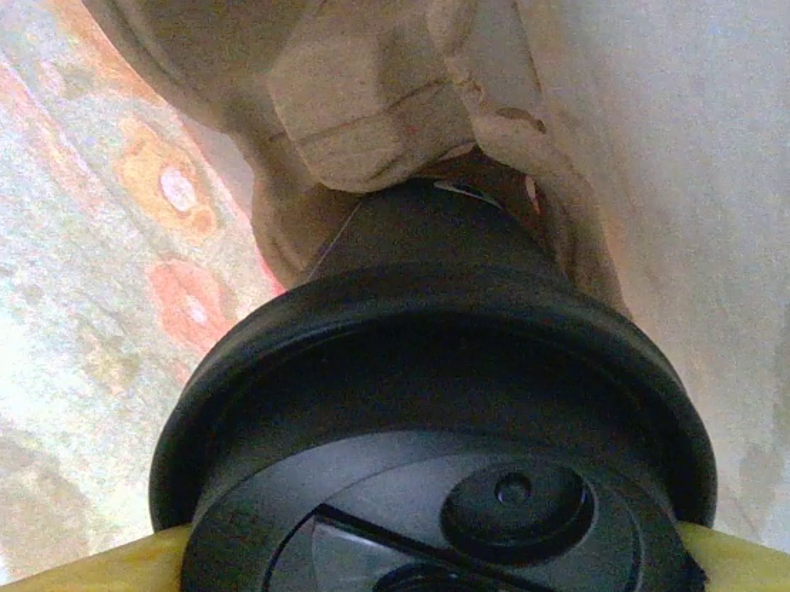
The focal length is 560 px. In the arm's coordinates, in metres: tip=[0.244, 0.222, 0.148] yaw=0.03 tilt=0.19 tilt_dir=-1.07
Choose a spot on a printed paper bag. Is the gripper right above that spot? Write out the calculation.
Printed paper bag: at (375, 107)
Spot straight below the gripper: (433, 554)
Error right in the picture ~ -0.004 m
Error up in the picture ~ 0.052 m
Picture right, in the arm's axes = (cos(yaw), sin(yaw)) = (cos(0.03), sin(0.03)) = (1.000, 0.030)
Picture up, in the arm's axes = (-sin(yaw), cos(yaw)) = (-0.030, 1.000)
Move = error right * picture right + error up * picture up = -0.004 * (1.000, 0.030) + 0.052 * (-0.030, 1.000) = (-0.006, 0.052) m
New position = tip + move = (0.244, 0.222) + (-0.006, 0.052) = (0.238, 0.274) m
Length of the move = sqrt((-0.006)**2 + 0.052**2) = 0.052 m
Lined up (within 0.02 m)? 0.052 >= 0.02, so no
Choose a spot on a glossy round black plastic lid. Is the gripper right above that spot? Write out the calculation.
Glossy round black plastic lid: at (432, 468)
Spot straight below the gripper: (433, 554)
Error right in the picture ~ -0.001 m
Error up in the picture ~ 0.031 m
Picture right, in the arm's axes = (cos(yaw), sin(yaw)) = (cos(0.03), sin(0.03)) = (1.000, 0.030)
Picture up, in the arm's axes = (-sin(yaw), cos(yaw)) = (-0.030, 1.000)
Move = error right * picture right + error up * picture up = -0.001 * (1.000, 0.030) + 0.031 * (-0.030, 1.000) = (-0.002, 0.031) m
New position = tip + move = (0.244, 0.222) + (-0.002, 0.031) = (0.242, 0.253) m
Length of the move = sqrt((-0.002)**2 + 0.031**2) = 0.031 m
Lined up (within 0.02 m)? 0.031 >= 0.02, so no
